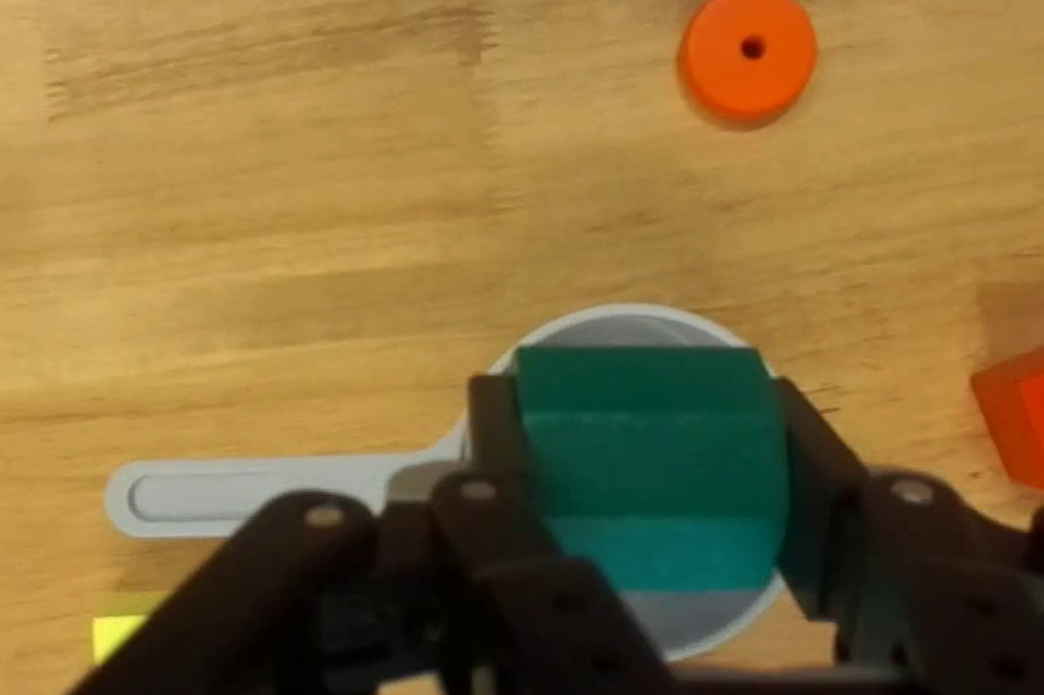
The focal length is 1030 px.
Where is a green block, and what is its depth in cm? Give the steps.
Location: (653, 419)
Endpoints: (650, 348), (650, 589)
Size in the image = 589 - 348 = 241 px
Real size ≈ 3.8 cm
Distance from the camera = focal length × real size / size in the image = 1030 × 3.8 / 241 = 16.2 cm
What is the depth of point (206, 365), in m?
0.31
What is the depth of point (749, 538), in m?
0.15
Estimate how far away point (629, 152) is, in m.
0.30
